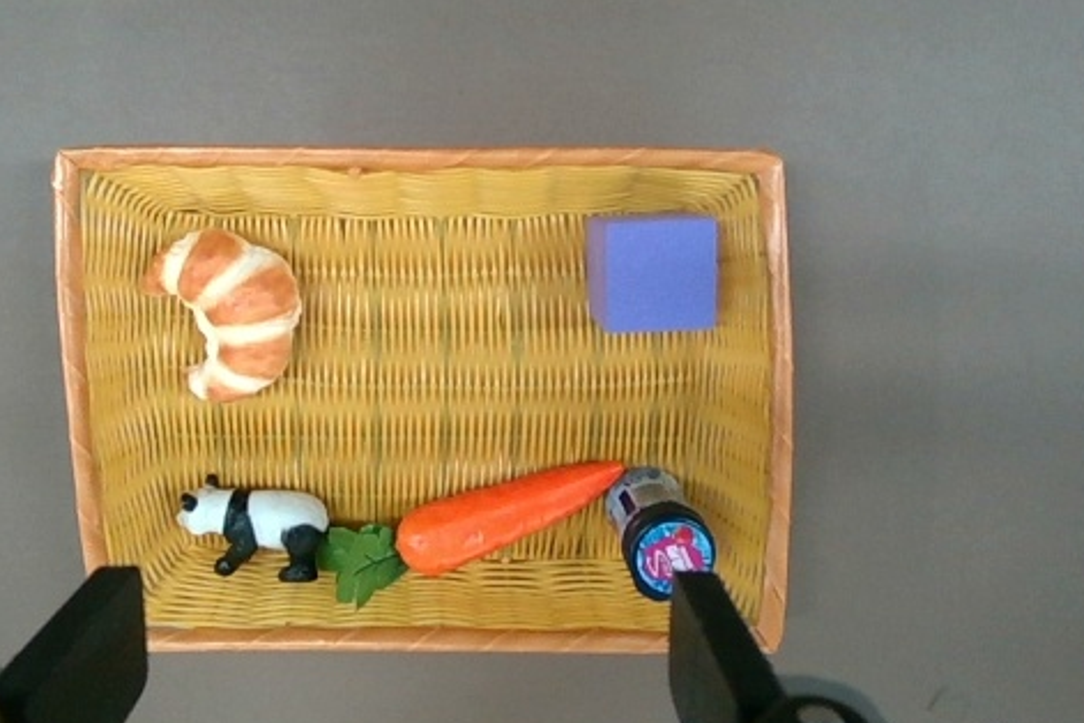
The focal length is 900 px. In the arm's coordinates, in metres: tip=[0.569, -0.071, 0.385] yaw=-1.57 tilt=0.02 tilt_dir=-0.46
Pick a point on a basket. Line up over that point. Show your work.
Basket: pixel (452, 367)
Going straight down, the gripper lands at: (441, 345)
Gap right in the picture ≈ 0.007 m
Gap up in the picture ≈ -0.013 m
Picture right, in the arm's axes = (cos(yaw), sin(yaw)) = (cos(-1.57), sin(-1.57)) = (0.001, -1.000)
Picture up, in the arm's axes = (-sin(yaw), cos(yaw)) = (1.000, 0.001)
Move = gap right × picture right + gap up × picture up = 0.007 × (0.001, -1.000) + (-0.013) × (1.000, 0.001) = (-0.013, -0.007) m
Goal = tip + move = (0.569, -0.071) + (-0.013, -0.007) = (0.556, -0.078) m
Length of the move = √((-0.013)² + (-0.007)²) = 0.015 m
Lined up to begin with (within 0.02 m)? 0.015 < 0.02, so yes
